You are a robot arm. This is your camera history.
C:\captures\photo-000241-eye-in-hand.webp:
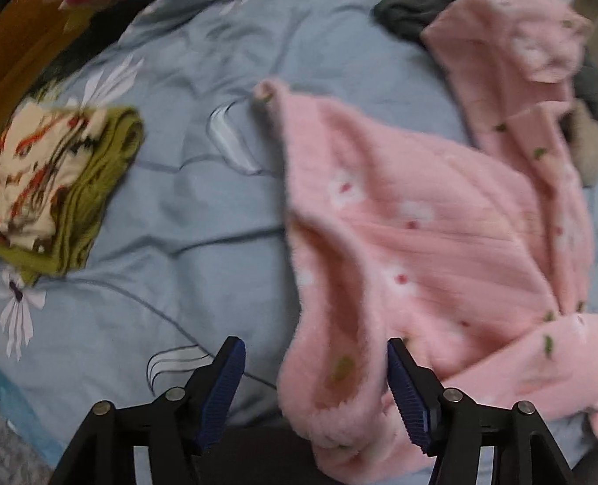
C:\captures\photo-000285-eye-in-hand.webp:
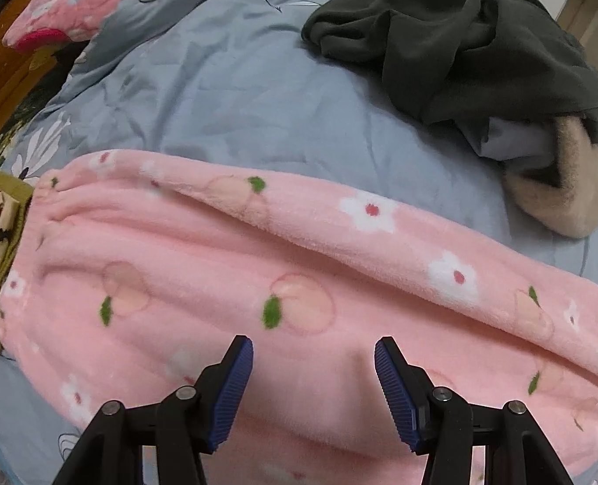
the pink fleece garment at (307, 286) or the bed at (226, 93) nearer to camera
the pink fleece garment

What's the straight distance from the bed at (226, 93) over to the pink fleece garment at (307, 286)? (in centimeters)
around 20.5 centimetres

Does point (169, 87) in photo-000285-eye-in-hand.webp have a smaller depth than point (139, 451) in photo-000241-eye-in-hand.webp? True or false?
false

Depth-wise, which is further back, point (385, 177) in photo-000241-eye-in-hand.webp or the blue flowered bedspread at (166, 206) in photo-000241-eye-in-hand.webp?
the blue flowered bedspread at (166, 206) in photo-000241-eye-in-hand.webp

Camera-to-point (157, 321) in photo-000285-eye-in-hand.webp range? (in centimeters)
around 13.6 centimetres

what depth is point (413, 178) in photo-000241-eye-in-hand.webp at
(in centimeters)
around 15.7 centimetres

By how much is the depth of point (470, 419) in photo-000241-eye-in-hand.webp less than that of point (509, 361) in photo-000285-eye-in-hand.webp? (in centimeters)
6.9 centimetres

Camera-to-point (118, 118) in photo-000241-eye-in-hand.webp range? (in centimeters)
around 20.9 centimetres

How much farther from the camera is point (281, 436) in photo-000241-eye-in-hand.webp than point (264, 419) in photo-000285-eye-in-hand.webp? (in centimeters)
4.1 centimetres

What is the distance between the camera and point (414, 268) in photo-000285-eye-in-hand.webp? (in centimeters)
around 14.1 centimetres

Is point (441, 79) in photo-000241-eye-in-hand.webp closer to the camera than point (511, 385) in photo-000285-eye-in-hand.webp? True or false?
false

